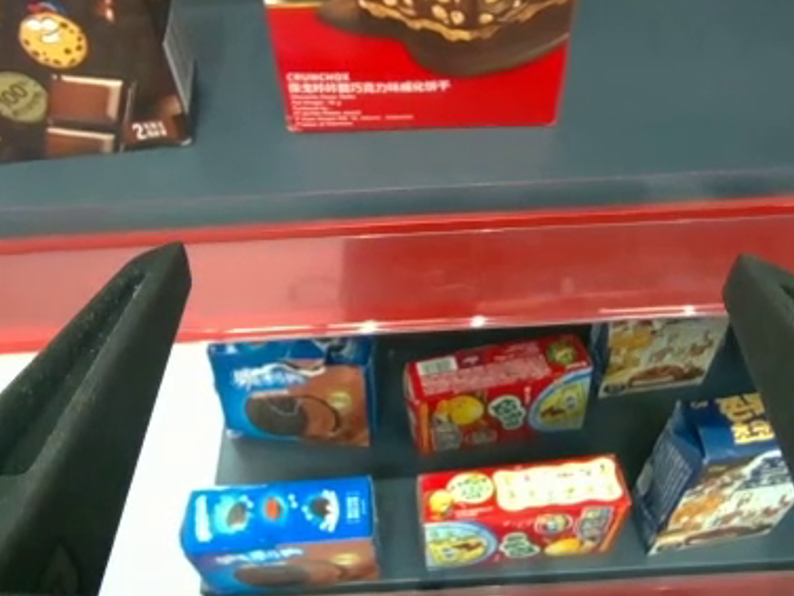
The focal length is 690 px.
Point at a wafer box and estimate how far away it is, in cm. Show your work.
Pixel: (418, 9)
Edge pixels: (270, 27), (569, 27)
Size in pixels = 569 − 270 = 299 px
Actual size ≈ 8.8 cm
Distance from the camera = focal length × actual size / size in pixels = 690 × 8.8 / 299 = 20.3 cm
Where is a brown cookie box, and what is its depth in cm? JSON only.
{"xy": [7, 20], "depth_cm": 19.4}
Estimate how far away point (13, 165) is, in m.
0.231
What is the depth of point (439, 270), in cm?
21.3
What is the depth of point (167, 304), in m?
0.117
